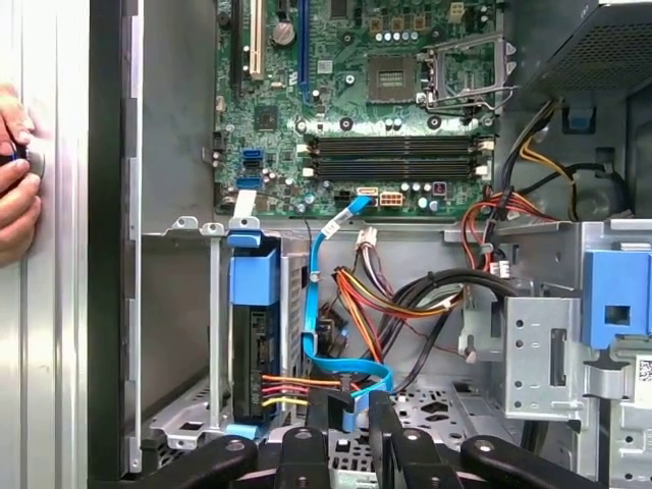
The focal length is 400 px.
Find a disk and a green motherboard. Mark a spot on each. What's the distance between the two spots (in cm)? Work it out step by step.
Disk: pixel (253, 347), depth ≈ 22.5 cm
Green motherboard: pixel (357, 102), depth ≈ 35.2 cm
Gap across the image ≈ 19.6 cm
Depth gap = 35.2 − 22.5 = 12.7 cm
Straight-line distance = √(gap across the image² + depth gap²) = √(19.6² + 12.7²) = 23.4 cm
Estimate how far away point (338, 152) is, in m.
0.35
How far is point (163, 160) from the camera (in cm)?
29.1
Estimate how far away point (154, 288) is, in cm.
27.4
